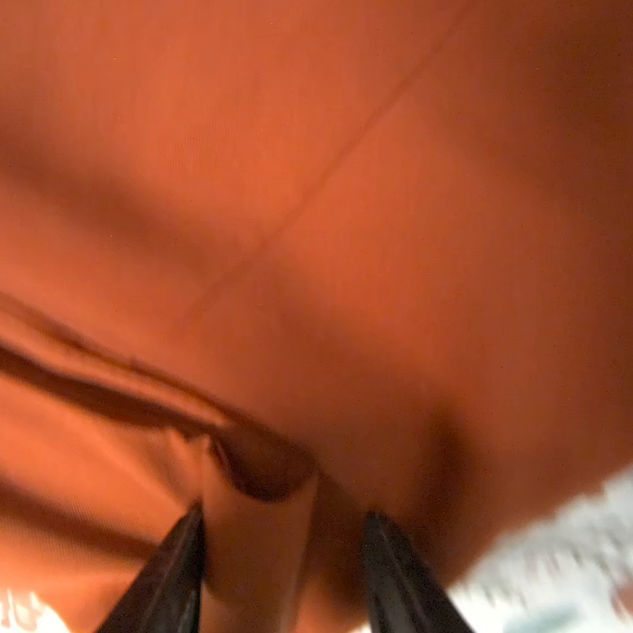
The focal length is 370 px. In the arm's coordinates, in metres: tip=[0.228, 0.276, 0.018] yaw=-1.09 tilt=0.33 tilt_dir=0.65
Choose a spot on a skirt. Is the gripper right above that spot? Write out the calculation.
Skirt: pixel (292, 172)
Spot straight below the gripper: (295, 537)
Gap right in the picture ≈ 0.000 m
Gap up in the picture ≈ 0.082 m
Picture right, in the arm's axes = (cos(yaw), sin(yaw)) = (cos(-1.09), sin(-1.09)) = (0.462, -0.887)
Picture up, in the arm's axes = (-sin(yaw), cos(yaw)) = (0.887, 0.462)
Move = gap right × picture right + gap up × picture up = 0.000 × (0.462, -0.887) + 0.082 × (0.887, 0.462) = (0.073, 0.038) m
New position = tip + move = (0.228, 0.276) + (0.073, 0.038) = (0.301, 0.314) m
Length of the move = √(0.073² + 0.038²) = 0.082 m
Lined up (within 0.02 m)? 0.082 ≥ 0.02, so no
